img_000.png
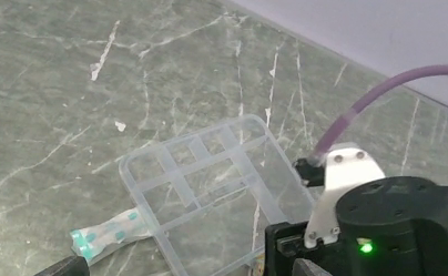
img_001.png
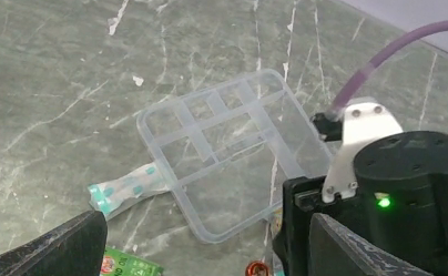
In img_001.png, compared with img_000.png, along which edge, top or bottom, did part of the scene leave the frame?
Top.

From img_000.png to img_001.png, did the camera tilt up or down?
Down.

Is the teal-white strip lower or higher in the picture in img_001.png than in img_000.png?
Higher.

